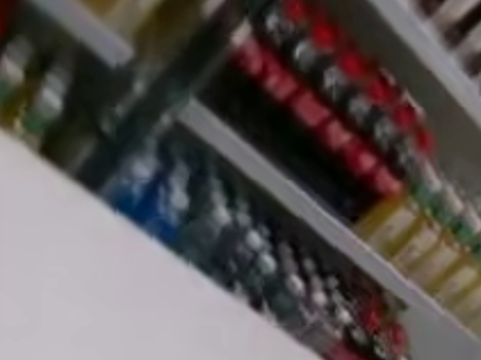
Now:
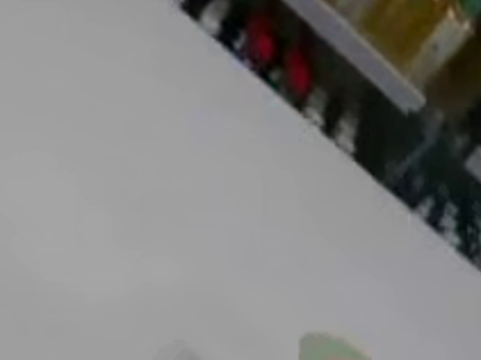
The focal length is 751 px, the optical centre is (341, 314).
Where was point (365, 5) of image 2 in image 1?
out of view
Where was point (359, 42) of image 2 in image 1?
out of view
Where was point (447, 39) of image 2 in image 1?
out of view
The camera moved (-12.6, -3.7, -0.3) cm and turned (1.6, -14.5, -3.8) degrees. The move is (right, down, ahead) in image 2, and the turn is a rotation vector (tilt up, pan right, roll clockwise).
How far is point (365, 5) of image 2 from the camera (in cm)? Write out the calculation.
In image 1: out of view, so can't triangulate
Depth by eye ~ 108.0 cm
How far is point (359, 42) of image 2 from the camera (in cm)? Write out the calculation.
In image 1: out of view, so can't triangulate
Depth by eye ~ 106.8 cm
